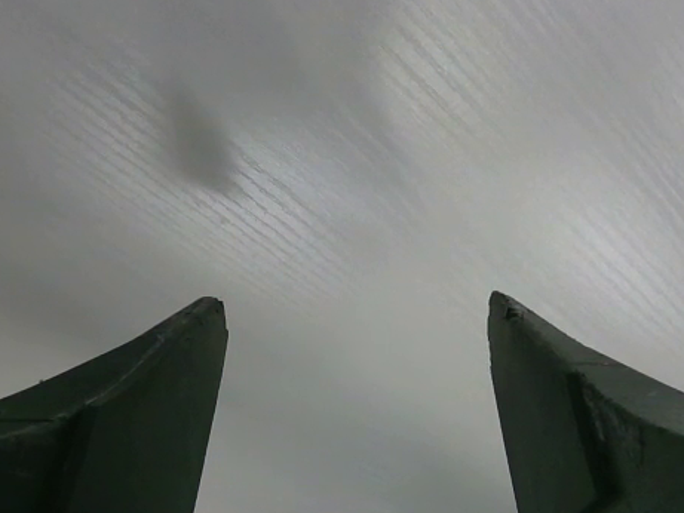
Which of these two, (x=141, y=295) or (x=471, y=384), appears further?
(x=471, y=384)

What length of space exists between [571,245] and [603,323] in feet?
0.149

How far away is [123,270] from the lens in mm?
184

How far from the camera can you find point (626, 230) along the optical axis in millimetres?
203

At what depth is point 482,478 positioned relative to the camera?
276 millimetres

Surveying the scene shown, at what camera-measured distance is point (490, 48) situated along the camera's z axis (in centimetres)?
15.9

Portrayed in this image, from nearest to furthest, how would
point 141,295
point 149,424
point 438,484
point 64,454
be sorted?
point 64,454 → point 149,424 → point 141,295 → point 438,484

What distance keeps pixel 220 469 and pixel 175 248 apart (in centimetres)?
11.1

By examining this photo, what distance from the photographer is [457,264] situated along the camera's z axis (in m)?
0.202

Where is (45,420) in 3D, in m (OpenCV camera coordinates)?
(-0.037, 0.020, 0.072)

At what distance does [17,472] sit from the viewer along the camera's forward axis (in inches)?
2.40

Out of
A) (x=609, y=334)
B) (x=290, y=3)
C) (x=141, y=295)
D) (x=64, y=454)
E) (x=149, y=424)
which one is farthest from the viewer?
(x=609, y=334)

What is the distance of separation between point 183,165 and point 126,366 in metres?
0.084

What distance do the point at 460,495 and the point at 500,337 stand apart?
0.177 metres

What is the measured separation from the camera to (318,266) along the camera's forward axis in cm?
19.4

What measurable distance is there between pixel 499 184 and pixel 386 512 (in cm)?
17.6

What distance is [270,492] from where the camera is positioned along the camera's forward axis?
0.260 meters

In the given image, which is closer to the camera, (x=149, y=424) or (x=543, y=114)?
(x=149, y=424)

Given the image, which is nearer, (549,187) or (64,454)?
(64,454)

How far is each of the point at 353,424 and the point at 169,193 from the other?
4.94 inches

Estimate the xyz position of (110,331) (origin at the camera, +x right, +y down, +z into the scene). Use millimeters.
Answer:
(-78, 25, 197)

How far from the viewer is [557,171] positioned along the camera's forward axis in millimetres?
185

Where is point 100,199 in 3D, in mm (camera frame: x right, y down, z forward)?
(-71, -17, 170)
